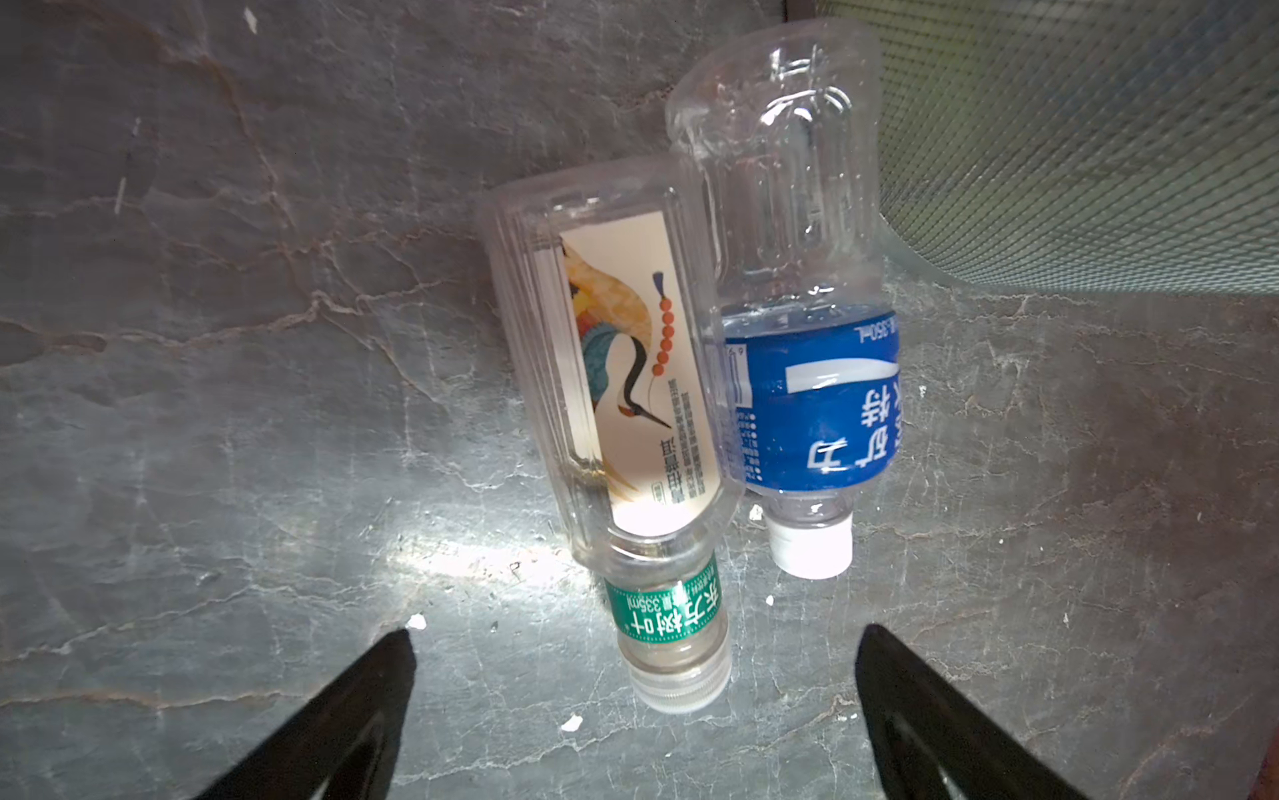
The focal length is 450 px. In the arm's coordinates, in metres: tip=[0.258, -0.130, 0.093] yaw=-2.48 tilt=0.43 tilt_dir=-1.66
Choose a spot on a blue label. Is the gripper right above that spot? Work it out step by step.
Blue label: at (809, 408)
Spot straight below the gripper: (594, 572)
Offset right in the picture ≈ 0.063 m
Offset up in the picture ≈ 0.041 m
Picture right, in the arm's axes = (cos(yaw), sin(yaw)) = (cos(-2.48), sin(-2.48)) = (-0.789, -0.614)
Picture up, in the arm's axes = (-sin(yaw), cos(yaw)) = (0.614, -0.789)
Move = offset right × picture right + offset up × picture up = 0.063 × (-0.789, -0.614) + 0.041 × (0.614, -0.789) = (-0.025, -0.071) m
Goal = tip + move = (0.258, -0.130) + (-0.025, -0.071) = (0.233, -0.201) m
Distance to move = √((-0.025)² + (-0.071)²) = 0.075 m
Lined up (within 0.02 m)? 0.075 ≥ 0.02, so no
